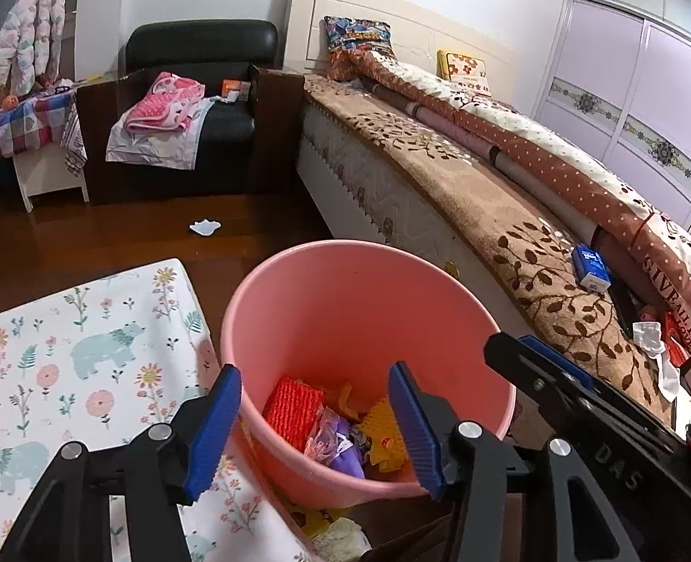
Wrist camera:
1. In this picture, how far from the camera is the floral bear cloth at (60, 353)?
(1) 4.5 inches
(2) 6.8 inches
(2) 6.8 inches
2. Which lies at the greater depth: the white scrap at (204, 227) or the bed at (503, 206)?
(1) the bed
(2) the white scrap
(2) the white scrap
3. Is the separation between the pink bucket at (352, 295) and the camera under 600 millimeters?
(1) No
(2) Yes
(2) Yes
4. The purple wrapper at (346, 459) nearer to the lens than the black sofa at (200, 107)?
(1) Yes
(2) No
(1) Yes
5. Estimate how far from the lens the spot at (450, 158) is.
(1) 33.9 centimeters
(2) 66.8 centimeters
(2) 66.8 centimeters
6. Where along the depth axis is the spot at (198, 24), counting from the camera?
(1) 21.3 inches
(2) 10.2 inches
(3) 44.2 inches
(3) 44.2 inches
